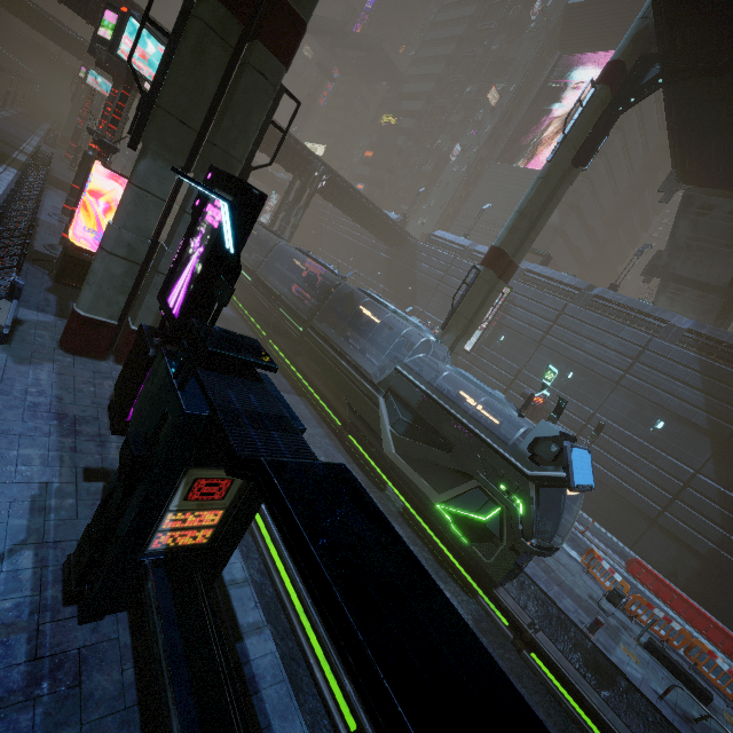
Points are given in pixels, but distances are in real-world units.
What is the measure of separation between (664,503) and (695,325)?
1119cm

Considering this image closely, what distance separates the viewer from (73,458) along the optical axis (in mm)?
6977

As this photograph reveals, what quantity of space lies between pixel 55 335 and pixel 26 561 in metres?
7.38

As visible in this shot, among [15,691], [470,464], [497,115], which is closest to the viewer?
[15,691]

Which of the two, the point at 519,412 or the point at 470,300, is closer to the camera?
the point at 519,412

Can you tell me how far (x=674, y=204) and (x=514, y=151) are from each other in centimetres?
4472

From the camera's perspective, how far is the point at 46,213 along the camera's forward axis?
19.5m

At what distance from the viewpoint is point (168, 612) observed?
470 cm

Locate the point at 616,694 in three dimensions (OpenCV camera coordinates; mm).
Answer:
(6956, 9121, 10188)

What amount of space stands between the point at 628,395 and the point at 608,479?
5613mm

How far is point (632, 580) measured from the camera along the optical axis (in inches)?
696

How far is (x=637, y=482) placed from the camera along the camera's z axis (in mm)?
22609

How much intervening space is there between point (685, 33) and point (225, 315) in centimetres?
2599

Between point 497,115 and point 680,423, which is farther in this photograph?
point 497,115

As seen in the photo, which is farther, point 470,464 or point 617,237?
point 617,237

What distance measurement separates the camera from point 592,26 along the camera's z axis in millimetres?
42562

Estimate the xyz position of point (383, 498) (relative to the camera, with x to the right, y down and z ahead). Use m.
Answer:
(0.64, 5.10, 14.12)

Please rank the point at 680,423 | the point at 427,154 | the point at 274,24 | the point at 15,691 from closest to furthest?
1. the point at 15,691
2. the point at 274,24
3. the point at 680,423
4. the point at 427,154

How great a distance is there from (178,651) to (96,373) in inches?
309

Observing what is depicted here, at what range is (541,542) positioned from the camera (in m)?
10.7

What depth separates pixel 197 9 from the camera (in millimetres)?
7984

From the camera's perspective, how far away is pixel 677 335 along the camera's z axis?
23.3 m

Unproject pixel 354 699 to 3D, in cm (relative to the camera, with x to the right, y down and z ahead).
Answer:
(-20, 562, 619)
